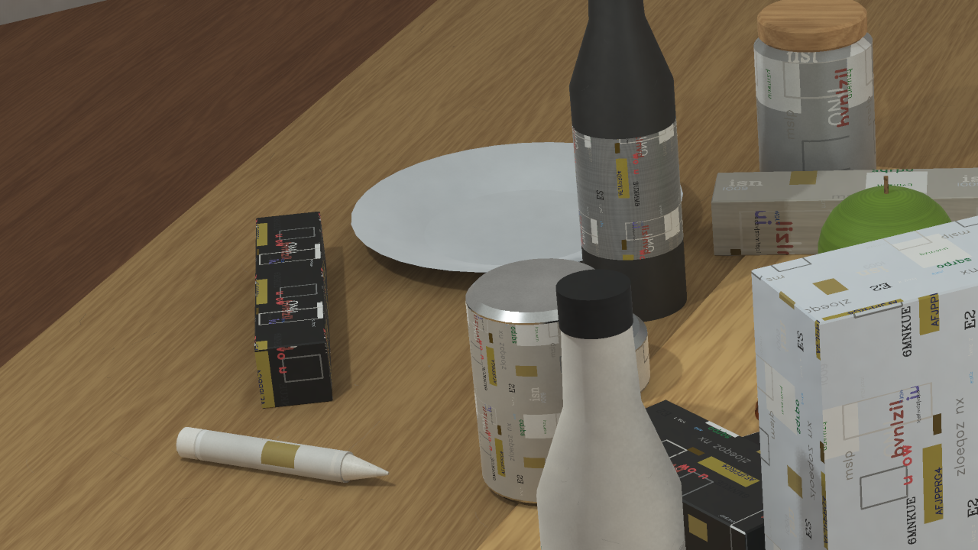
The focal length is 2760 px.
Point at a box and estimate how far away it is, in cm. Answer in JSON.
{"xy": [292, 311], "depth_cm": 157.6}
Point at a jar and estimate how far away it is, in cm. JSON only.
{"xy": [814, 87], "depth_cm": 169.4}
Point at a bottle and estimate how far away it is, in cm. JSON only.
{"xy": [605, 433], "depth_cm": 111.1}
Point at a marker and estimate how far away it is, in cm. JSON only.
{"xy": [274, 455], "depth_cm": 146.8}
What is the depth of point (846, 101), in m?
1.70
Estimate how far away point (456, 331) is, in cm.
162.1
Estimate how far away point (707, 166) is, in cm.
182.2
